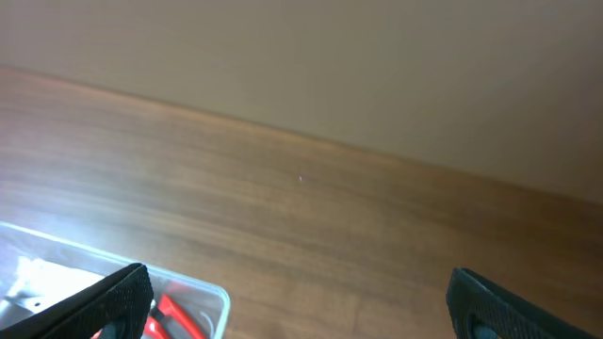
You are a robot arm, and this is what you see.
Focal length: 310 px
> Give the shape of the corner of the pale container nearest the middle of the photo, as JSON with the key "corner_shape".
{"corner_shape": "rounded"}
> What translation of the gripper, in its own frame, lands the fingertips on the red handle near (176, 316)? Roughly is fine. Answer in a sentence.
It's 17 centimetres left, 28 centimetres down and 22 centimetres forward.
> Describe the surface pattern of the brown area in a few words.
Brown wood grain
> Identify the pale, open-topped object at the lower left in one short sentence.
It is a shallow tray or bin holding a few items.
